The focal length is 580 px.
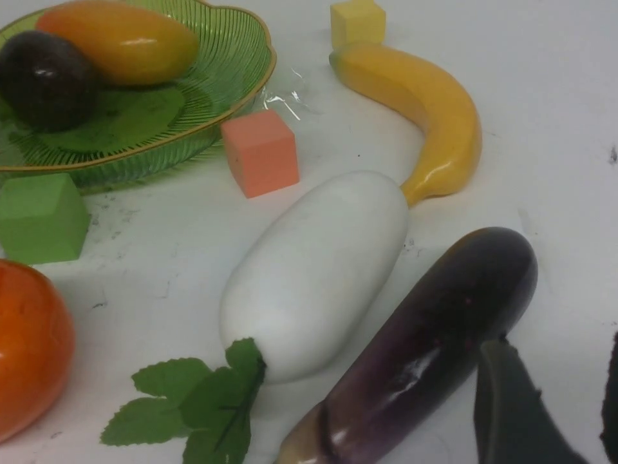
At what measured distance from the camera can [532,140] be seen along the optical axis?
0.372 metres

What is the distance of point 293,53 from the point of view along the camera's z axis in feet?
1.574

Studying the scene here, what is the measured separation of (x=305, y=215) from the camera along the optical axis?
0.849 ft

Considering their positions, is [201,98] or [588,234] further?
[201,98]

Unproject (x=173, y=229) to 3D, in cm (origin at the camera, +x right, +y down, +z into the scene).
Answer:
(-7.7, -0.2, 33.7)

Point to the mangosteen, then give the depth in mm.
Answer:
[41,78], 383 mm

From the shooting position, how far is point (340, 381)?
221mm

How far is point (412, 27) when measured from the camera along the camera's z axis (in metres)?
0.498

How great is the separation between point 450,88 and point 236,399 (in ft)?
0.801

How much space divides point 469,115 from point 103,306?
0.755ft

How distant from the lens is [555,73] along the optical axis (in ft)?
1.404

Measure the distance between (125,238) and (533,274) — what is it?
0.218 m

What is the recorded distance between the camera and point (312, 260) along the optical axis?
23.9 cm

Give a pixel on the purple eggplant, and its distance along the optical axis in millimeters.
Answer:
(425, 348), 220 millimeters

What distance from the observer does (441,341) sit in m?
0.222

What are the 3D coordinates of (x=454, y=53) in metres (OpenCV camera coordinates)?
(0.115, -0.141, 0.462)

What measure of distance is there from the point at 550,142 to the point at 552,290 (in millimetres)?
126

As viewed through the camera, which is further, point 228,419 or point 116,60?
point 116,60

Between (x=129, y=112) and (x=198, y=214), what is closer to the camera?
(x=198, y=214)

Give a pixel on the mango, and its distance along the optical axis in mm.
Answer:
[116, 42], 405 mm
